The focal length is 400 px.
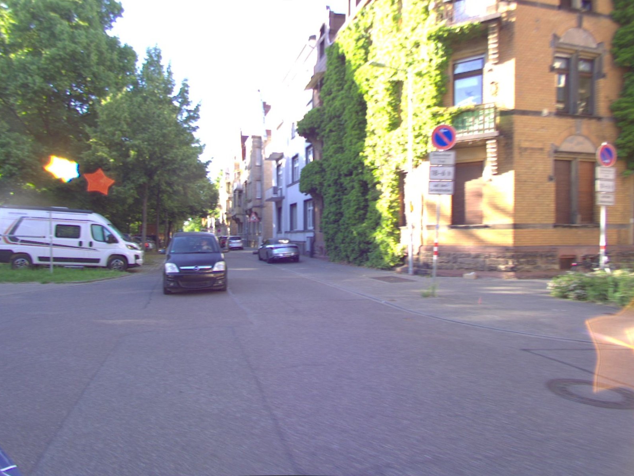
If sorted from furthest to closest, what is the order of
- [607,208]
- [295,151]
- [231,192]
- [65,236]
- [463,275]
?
[231,192] → [295,151] → [65,236] → [607,208] → [463,275]

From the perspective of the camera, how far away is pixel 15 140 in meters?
18.8

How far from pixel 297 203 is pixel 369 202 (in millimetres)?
13007

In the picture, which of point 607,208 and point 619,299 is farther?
point 607,208

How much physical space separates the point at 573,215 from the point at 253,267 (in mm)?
11478

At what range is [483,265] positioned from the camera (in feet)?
43.0

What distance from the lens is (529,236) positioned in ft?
42.8

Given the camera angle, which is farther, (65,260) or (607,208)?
(65,260)

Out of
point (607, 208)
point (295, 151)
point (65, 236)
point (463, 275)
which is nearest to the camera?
point (463, 275)

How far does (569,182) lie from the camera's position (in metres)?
13.7

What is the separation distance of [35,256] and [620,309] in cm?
1772

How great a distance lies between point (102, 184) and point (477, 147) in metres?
21.8

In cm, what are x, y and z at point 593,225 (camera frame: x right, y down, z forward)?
(916, -40, 1380)

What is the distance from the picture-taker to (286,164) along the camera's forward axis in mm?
32773

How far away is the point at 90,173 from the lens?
22478mm

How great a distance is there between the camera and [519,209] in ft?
42.2

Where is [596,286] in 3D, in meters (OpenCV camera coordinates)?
(6.20, 1.05, 9.25)

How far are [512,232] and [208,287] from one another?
9.47 meters

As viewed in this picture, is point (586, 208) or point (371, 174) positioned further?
point (371, 174)

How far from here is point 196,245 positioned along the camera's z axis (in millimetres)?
11446

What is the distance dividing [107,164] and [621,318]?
2299cm

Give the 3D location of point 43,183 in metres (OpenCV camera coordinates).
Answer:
(-14.65, -2.84, 20.20)

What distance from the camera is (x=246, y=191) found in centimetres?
4586
